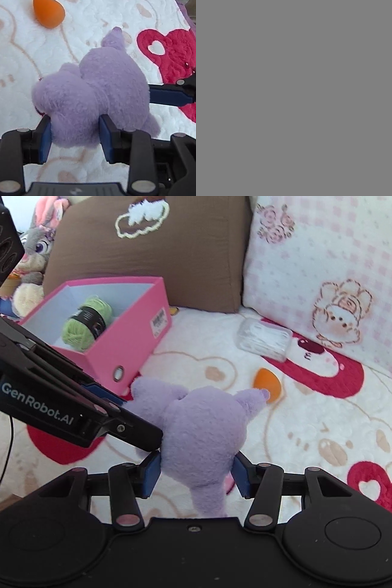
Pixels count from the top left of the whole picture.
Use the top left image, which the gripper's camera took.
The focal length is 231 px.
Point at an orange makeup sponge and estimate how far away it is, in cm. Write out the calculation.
Position in the image: (48, 12)
Edge pixels: (33, 12), (65, 12)
Span in pixels = 65 − 33 = 32 px
Actual span ≈ 4.5 cm
Distance = focal length × actual span / span in pixels = 231 × 4.5 / 32 = 32.5 cm
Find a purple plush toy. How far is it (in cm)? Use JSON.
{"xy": [91, 89], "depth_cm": 16.1}
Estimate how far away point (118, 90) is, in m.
0.167
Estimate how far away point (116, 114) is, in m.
0.160
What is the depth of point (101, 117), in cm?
14.2
